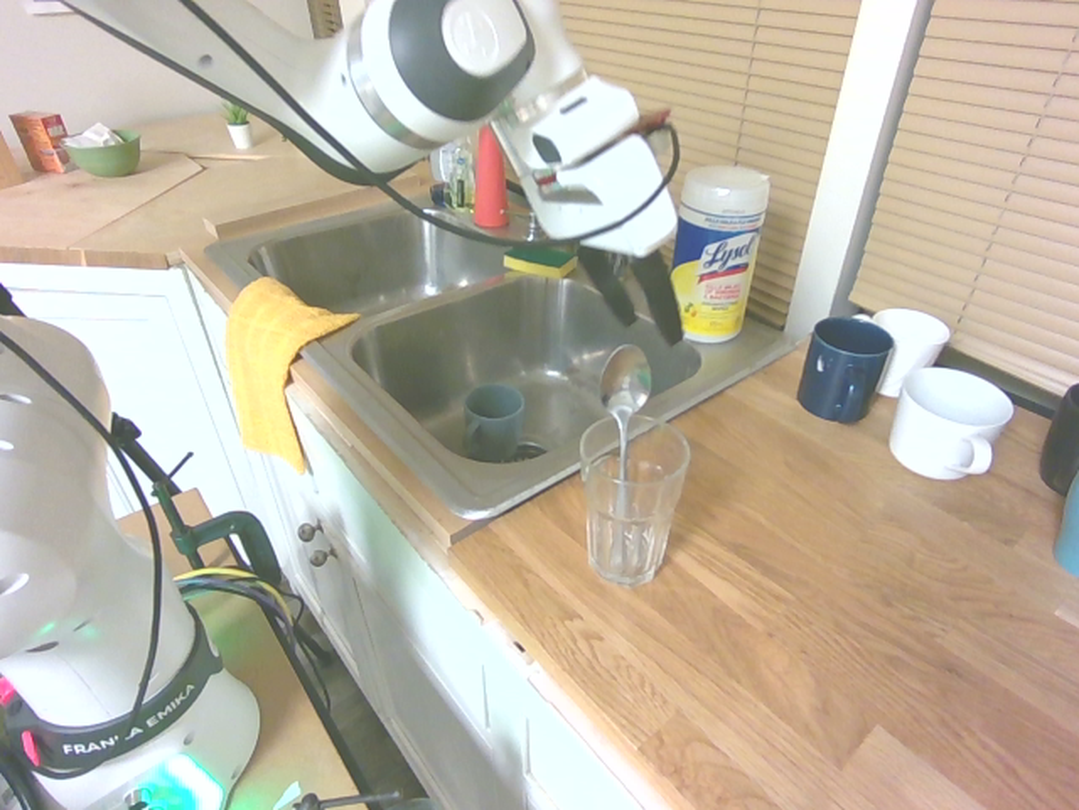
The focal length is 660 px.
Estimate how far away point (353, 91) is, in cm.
41.6
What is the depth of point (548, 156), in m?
0.46
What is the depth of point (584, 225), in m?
0.53
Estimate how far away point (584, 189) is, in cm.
49.4
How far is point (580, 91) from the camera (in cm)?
46.4
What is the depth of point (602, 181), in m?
0.44
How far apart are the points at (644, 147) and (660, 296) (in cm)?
12.0
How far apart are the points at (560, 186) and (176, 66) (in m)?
0.27
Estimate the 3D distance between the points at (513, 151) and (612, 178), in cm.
9.5
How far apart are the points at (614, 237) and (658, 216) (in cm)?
4.4
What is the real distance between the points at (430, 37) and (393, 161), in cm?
10.5
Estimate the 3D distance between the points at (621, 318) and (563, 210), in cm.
12.1
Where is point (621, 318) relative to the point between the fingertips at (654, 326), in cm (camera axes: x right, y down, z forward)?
-2.6, -1.2, 3.2
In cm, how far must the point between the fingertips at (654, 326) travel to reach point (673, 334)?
4.9
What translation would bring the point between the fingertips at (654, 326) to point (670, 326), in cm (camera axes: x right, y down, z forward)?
0.3, 0.6, -5.1
